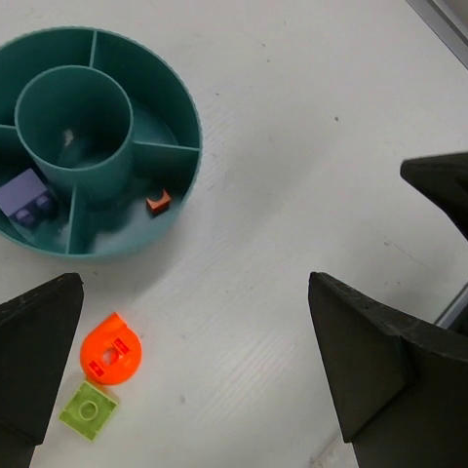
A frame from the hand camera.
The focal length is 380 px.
Q: the depth at the purple brick near (x=24, y=198) (centimetres)?
A: 25.1 centimeters or so.
Q: Tell me whether the jaws would still fall short of the small orange-brown brick near (x=158, y=202) once pushed 20 centimeters along their axis. True or false?
A: false
Q: Looking at the gripper, is the lime square lego near (x=88, y=410) off to its left or its right?
A: I'd say left.
Q: Lateral offset, tool tip to the small orange-brown brick near (x=158, y=202) (centimetres)?
A: 3.0 centimeters to the left to line up with the small orange-brown brick near (x=158, y=202).
Q: Distance between end-effector fingertips and the teal divided bowl near (x=181, y=100) (centimetres)?
A: Approximately 15.5 centimeters.
Q: How much does the wrist need to advance for the fingertips to be even with the orange round lego near (x=111, y=350) (centimetres)?
A: Close to 3.8 centimeters.
Q: teleop check: sideways distance from claw to the purple brick near (x=24, y=198) (centimetres)?
A: Best guess: 11.5 centimeters to the left.
